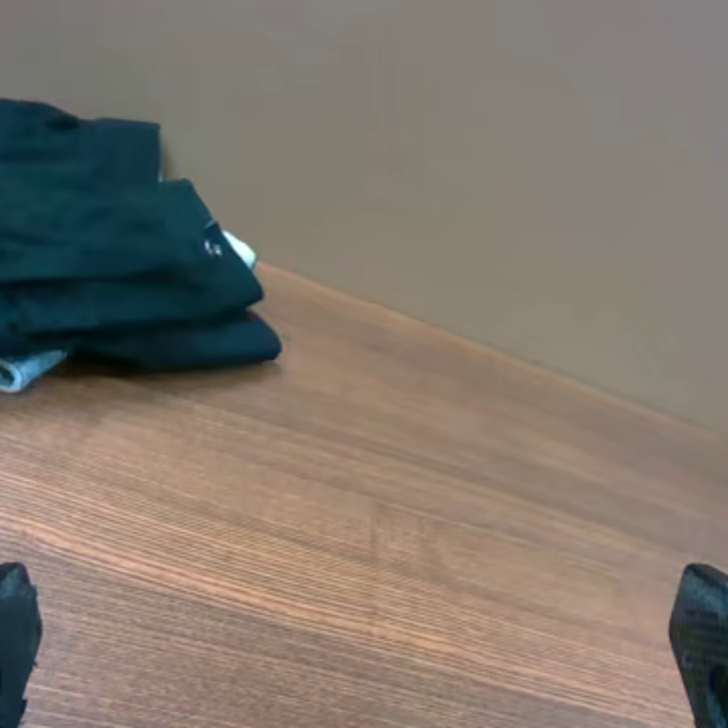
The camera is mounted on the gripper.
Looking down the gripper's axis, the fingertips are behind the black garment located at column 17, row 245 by 0.255 m.
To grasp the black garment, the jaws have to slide left.
